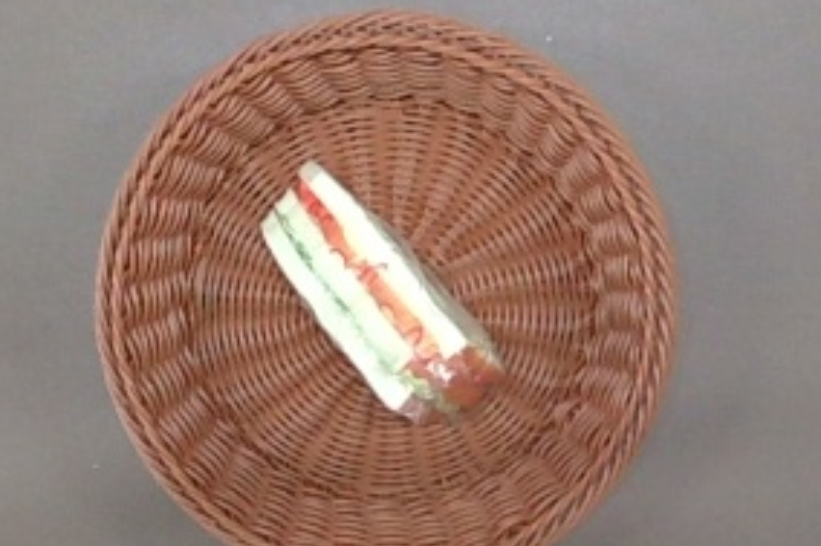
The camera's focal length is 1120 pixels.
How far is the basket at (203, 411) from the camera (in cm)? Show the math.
Actual span ≈ 29.2 cm
Edges: (181, 98), (592, 509)
Span in the image = √((592 − 181)² + (509 − 98)²) = 581 px
Depth = focal length × actual span ÷ span in the image = 1120 × 29.2 ÷ 581 = 56.3 cm
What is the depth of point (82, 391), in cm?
63.0
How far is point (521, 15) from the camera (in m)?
0.59
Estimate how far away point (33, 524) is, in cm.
64.6
